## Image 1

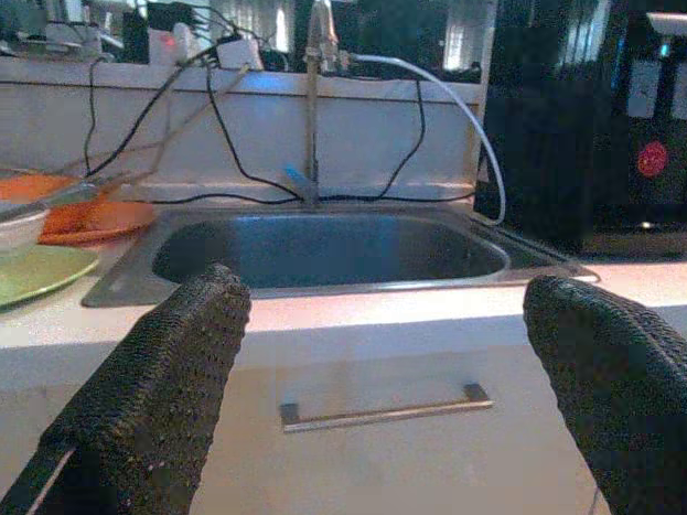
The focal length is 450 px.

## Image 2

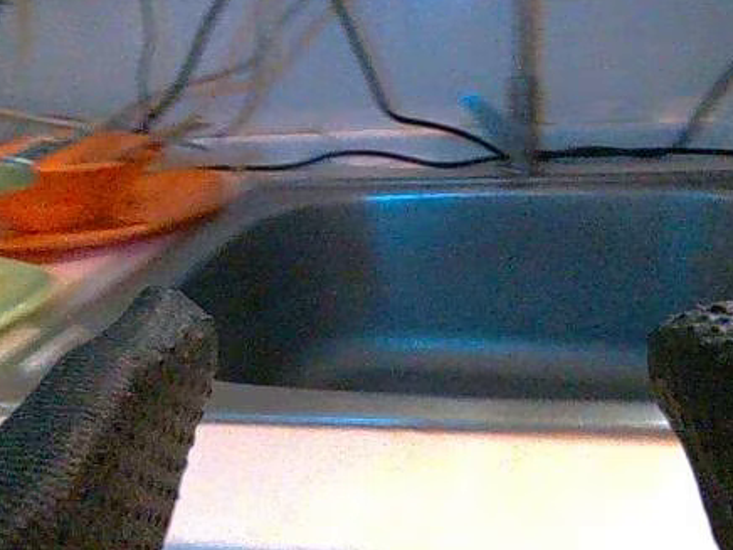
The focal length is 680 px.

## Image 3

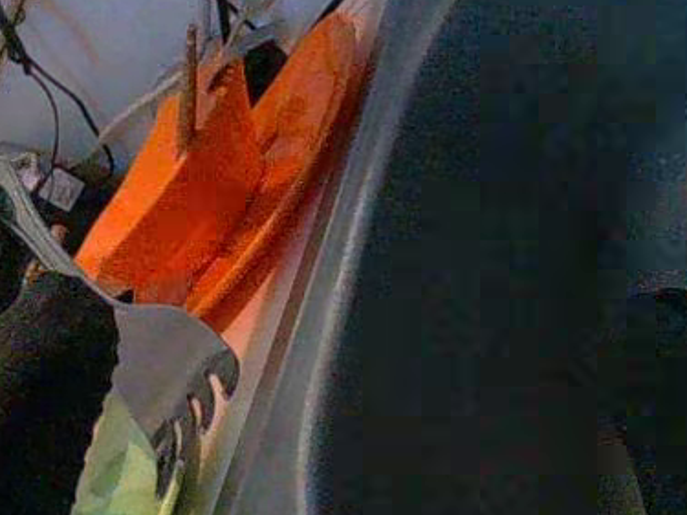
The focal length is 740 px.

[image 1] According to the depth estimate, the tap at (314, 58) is 0.623 meters from the camera.
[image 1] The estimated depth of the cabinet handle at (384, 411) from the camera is 0.409 meters.
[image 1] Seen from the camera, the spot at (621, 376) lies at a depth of 0.068 meters.
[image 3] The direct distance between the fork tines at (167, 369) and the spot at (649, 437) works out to 0.175 meters.
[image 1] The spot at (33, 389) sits 0.341 meters from the camera.
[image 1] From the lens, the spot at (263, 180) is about 0.839 meters away.
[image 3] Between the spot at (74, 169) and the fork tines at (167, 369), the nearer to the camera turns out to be the fork tines at (167, 369).
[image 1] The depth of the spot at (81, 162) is 0.759 meters.
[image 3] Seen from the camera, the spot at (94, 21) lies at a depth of 0.570 meters.
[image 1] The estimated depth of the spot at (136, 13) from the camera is 0.766 meters.
